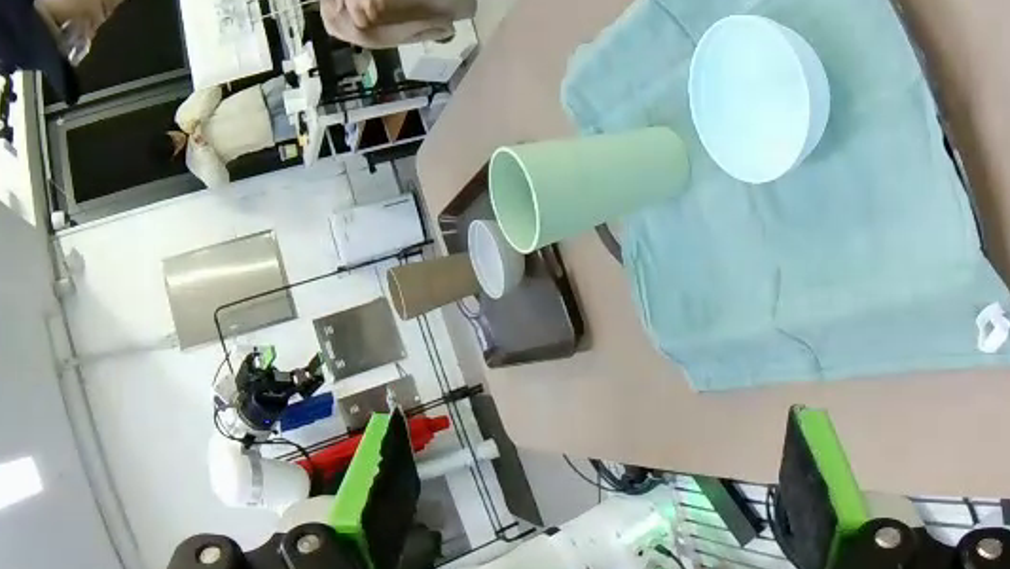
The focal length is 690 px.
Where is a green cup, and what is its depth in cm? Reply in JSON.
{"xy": [588, 190], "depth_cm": 53.9}
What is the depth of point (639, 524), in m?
1.09
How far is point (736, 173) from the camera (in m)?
0.47
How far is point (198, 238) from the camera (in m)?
4.57
